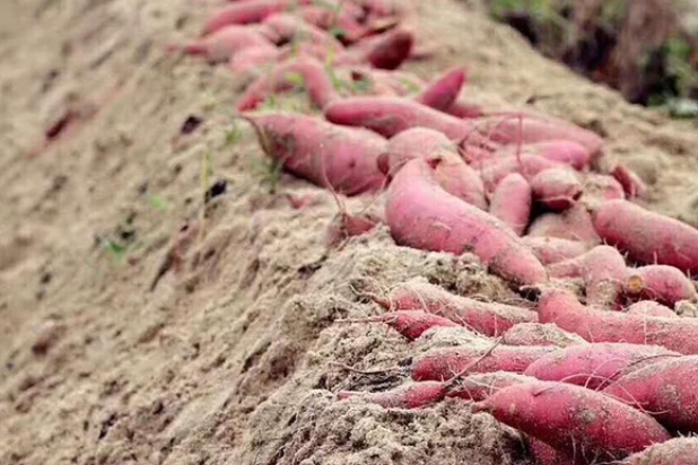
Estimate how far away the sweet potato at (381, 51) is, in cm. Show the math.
Opposite edges: (342, 63), (413, 34)
Physical size: about 24.9 cm
Size in pixels = sqrt((413 - 342)^2 + (63 - 34)^2) = 77 px
Focal length: about 1410 px
Distance = focal length * physical size / size in pixels = 1410 * 24.9 / 77 = 456.0 cm
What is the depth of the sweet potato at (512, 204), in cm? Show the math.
Opposite edges: (517, 172), (517, 235)
Physical size: about 14.0 cm
Size in pixels = 235 - 172 = 63 px
Distance = focal length * physical size / size in pixels = 1410 * 14.0 / 63 = 313.3 cm
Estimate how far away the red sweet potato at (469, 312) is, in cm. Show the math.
Opposite edges: (394, 287), (533, 321)
Physical size: about 26.5 cm
Size in pixels = sqrt((533 - 394)^2 + (321 - 287)^2) = 143 px
Distance = focal length * physical size / size in pixels = 1410 * 26.5 / 143 = 261.3 cm
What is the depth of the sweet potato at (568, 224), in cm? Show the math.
Opposite edges: (528, 228), (600, 240)
Physical size: about 16.2 cm
Size in pixels = sqrt((600 - 528)^2 + (240 - 228)^2) = 73 px
Distance = focal length * physical size / size in pixels = 1410 * 16.2 / 73 = 312.9 cm
